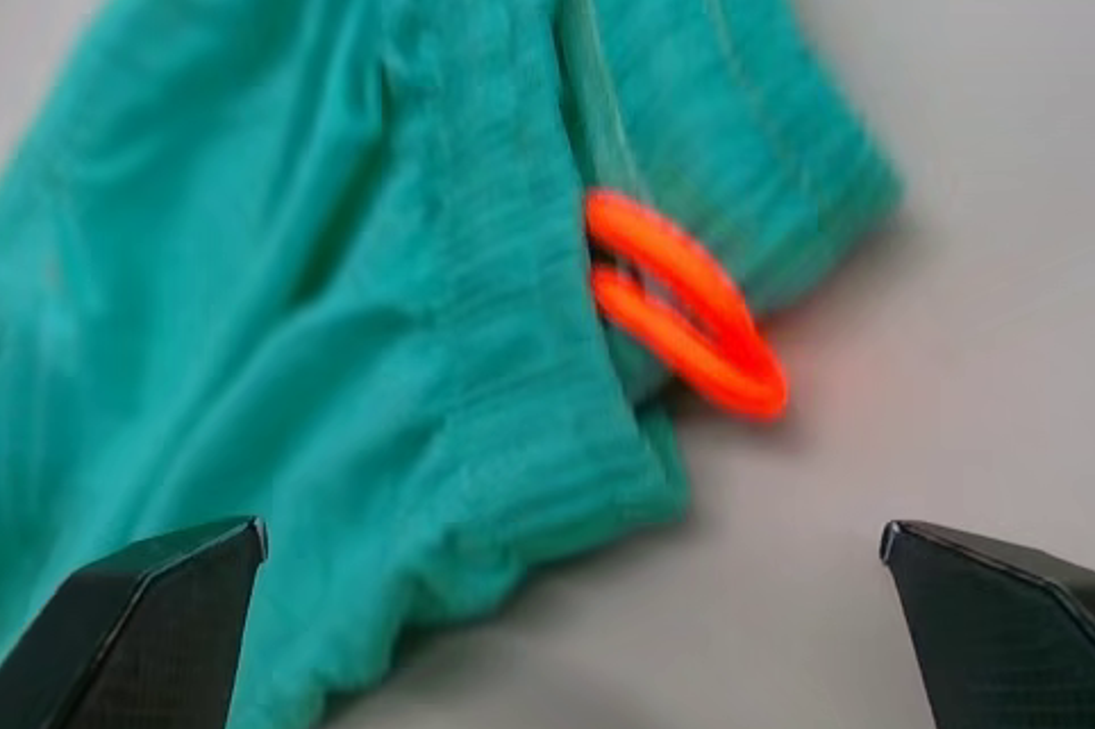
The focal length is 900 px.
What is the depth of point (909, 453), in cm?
10.3
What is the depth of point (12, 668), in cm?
6.2
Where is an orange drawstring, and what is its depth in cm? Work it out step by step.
Location: (721, 355)
Opposite edges: (587, 226), (788, 390)
Span in the image = √((788 - 587)² + (390 - 226)²) = 259 px
Physical span ≈ 3.4 cm
Distance from the camera = focal length × physical span / span in the image = 900 × 3.4 / 259 = 11.8 cm
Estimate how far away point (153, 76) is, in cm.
21.3
